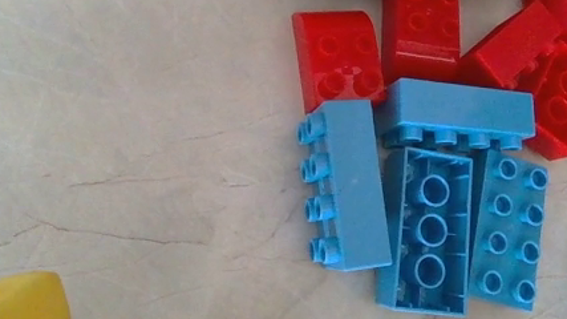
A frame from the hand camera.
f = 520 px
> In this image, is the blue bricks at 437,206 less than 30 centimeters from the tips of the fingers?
yes
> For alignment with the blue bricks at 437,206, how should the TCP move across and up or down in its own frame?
right: 4.8 centimeters, down: 6.5 centimeters
